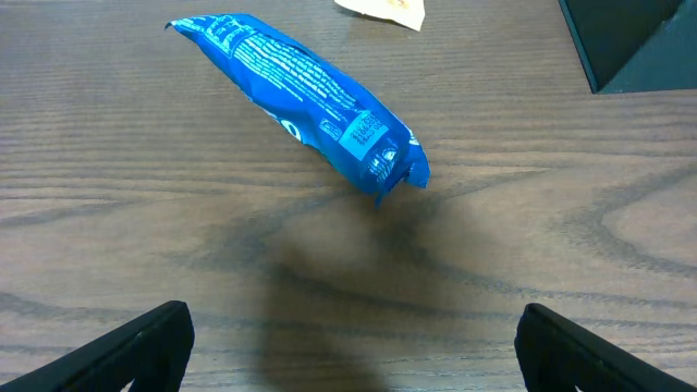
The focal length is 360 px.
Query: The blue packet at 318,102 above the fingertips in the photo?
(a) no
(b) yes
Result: b
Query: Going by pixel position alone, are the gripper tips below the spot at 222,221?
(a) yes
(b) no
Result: a
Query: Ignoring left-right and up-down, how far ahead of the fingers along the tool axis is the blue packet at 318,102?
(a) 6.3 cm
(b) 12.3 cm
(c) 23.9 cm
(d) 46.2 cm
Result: b
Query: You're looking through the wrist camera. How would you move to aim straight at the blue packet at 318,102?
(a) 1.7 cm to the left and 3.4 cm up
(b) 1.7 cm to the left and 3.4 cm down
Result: a
